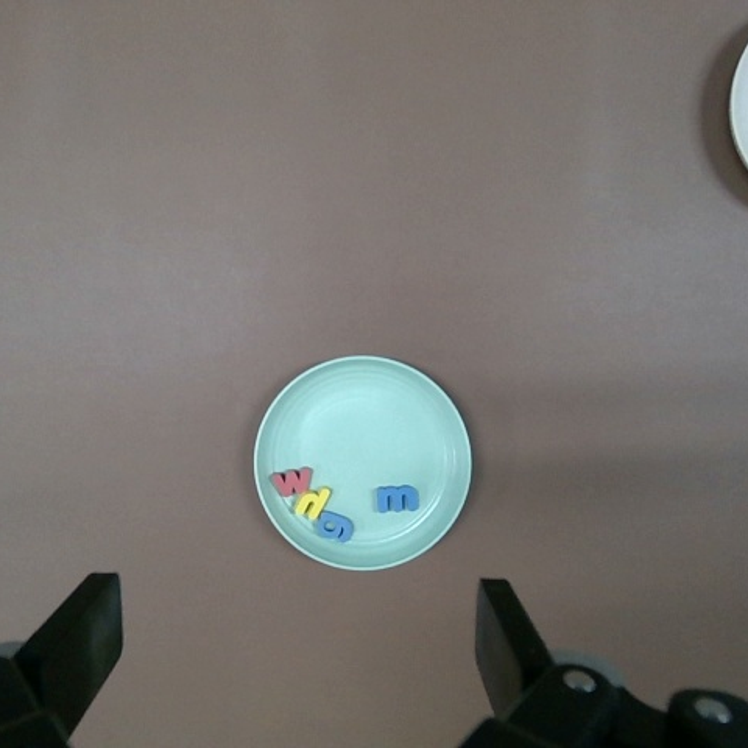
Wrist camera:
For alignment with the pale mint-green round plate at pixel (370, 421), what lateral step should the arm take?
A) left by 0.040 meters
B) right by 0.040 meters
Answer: B
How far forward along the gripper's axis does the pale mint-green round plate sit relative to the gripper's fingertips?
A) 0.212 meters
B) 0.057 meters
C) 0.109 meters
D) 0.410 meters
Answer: D
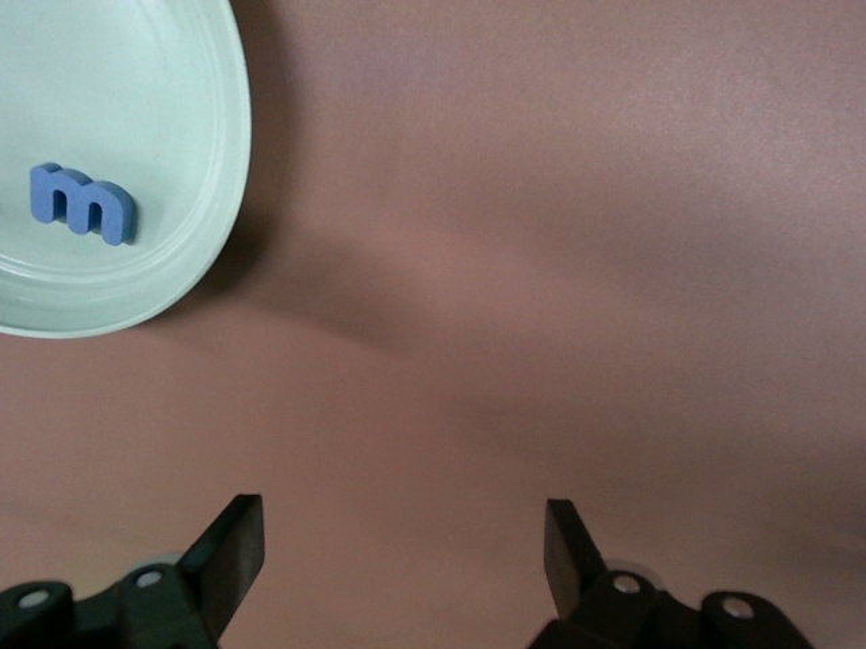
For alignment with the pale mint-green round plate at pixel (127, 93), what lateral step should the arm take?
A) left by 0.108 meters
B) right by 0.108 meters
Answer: A
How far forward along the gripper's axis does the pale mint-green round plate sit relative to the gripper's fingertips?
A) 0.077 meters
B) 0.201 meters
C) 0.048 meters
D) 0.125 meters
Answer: C
